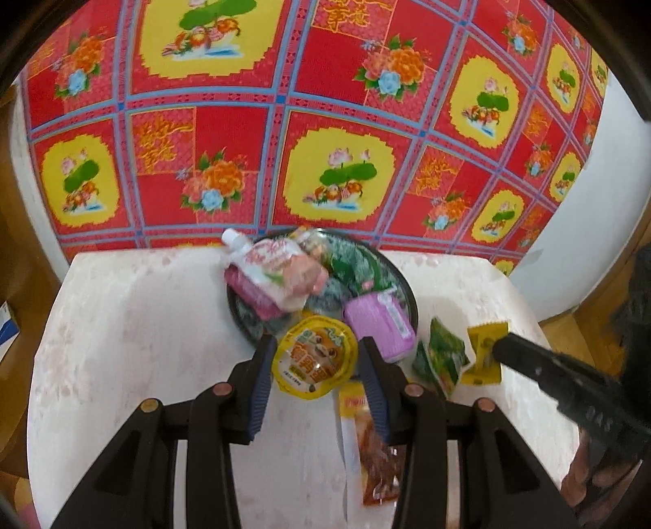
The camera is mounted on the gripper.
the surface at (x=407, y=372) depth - 7.8 inches
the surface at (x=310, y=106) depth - 7.1 inches
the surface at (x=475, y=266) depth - 13.4 inches
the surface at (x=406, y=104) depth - 7.3 inches
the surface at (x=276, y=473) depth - 4.9 inches
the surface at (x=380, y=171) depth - 9.6 inches
